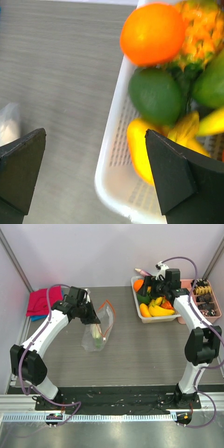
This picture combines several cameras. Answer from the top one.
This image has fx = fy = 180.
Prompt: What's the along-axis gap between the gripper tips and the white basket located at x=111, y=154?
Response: About 0.04 m, forward only.

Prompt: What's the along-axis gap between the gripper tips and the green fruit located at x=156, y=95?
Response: About 0.08 m, forward only.

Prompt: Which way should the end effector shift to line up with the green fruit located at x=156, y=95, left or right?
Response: Right, that's it.

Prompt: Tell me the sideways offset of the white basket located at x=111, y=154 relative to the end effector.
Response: Approximately 0.02 m right.

